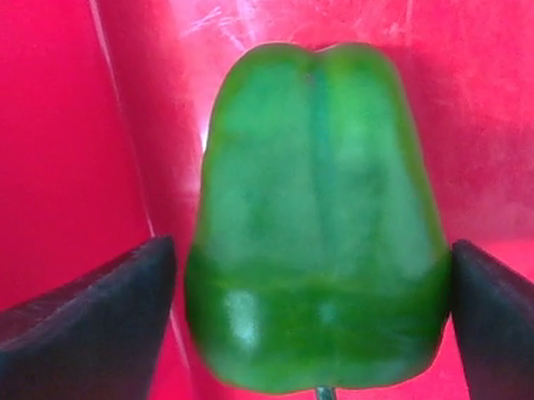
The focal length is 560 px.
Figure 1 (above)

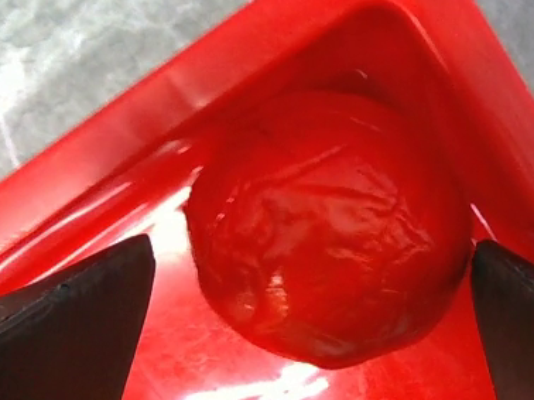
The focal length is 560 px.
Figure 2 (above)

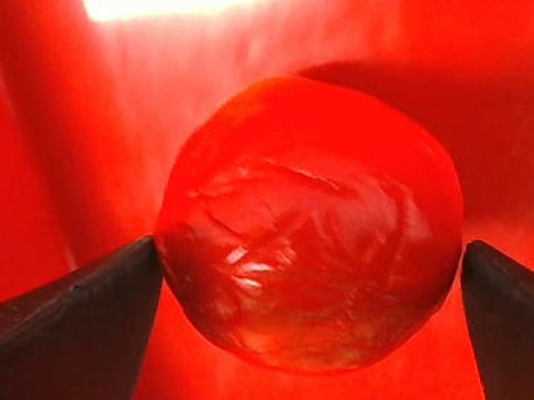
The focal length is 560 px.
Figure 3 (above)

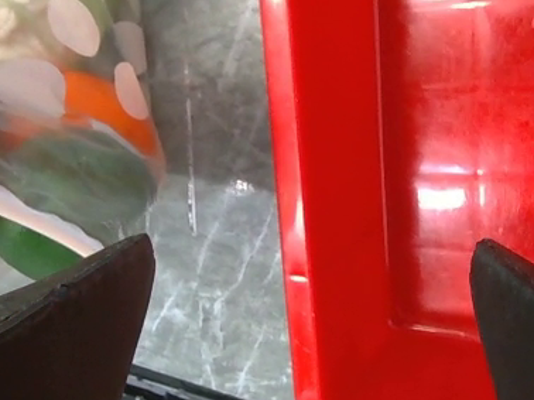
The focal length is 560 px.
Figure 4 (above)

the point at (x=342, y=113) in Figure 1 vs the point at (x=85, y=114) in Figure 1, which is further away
The point at (x=85, y=114) in Figure 1
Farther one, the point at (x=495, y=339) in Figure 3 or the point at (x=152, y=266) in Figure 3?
The point at (x=152, y=266) in Figure 3
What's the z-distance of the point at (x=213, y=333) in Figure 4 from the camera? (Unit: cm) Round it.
36 cm
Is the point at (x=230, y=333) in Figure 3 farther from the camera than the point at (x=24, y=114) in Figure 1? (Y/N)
N
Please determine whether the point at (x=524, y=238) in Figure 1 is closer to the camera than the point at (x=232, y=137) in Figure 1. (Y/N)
N
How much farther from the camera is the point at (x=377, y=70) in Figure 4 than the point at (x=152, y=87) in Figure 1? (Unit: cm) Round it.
7 cm
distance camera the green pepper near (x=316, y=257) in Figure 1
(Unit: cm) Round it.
12 cm
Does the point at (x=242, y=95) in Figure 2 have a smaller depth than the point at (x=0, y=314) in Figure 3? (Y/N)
N
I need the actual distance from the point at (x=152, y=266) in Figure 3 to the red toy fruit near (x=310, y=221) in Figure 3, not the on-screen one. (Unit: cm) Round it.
5 cm
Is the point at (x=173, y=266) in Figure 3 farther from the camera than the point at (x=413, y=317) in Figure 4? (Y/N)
N
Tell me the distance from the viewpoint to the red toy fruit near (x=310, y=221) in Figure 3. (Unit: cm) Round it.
12 cm
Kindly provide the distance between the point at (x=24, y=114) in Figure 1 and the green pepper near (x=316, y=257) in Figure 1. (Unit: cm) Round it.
9 cm
